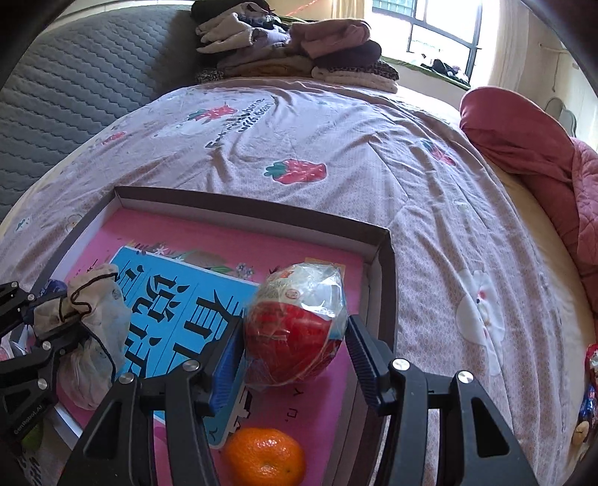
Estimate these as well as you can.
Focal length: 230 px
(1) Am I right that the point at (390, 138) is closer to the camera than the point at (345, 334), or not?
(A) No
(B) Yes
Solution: A
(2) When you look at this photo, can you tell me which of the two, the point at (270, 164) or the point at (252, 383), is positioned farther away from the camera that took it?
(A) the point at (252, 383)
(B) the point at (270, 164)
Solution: B
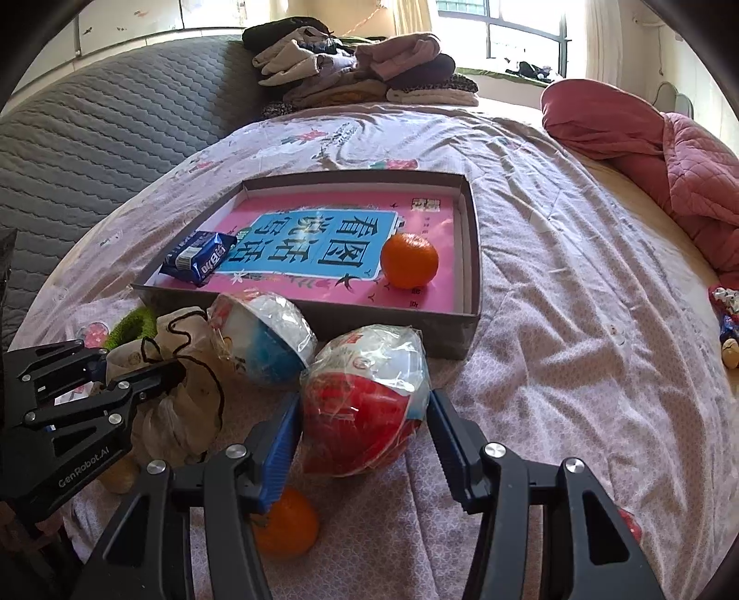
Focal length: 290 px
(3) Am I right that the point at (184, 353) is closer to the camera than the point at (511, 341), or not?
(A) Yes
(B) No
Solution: A
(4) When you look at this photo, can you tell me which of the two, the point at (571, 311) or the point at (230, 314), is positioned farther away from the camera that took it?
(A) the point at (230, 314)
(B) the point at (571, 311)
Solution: B
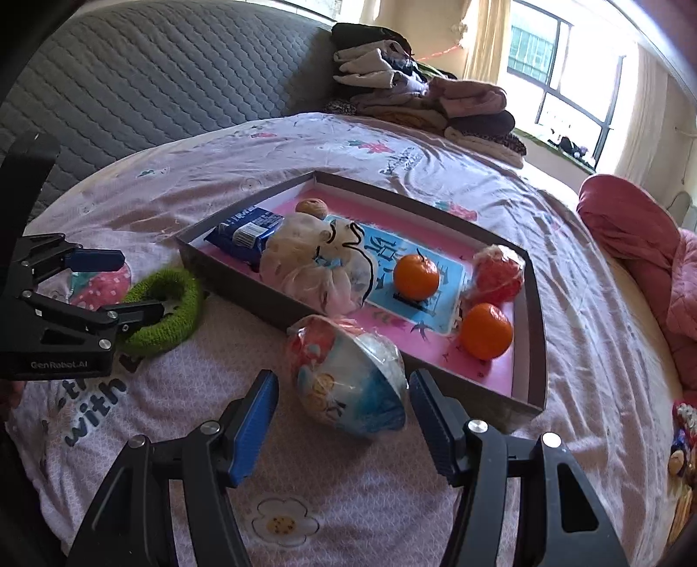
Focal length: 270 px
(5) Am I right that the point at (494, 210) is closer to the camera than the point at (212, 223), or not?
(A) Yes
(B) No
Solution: B
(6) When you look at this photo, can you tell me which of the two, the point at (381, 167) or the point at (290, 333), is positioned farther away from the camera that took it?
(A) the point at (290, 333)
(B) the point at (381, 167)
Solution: B
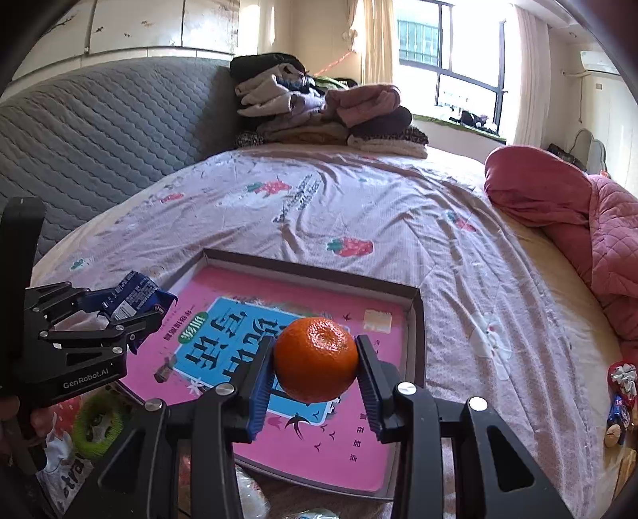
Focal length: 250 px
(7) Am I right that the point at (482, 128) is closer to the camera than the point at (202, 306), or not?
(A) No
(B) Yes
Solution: A
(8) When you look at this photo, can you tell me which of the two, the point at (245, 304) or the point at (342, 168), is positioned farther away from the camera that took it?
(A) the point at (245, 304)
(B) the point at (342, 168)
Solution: B
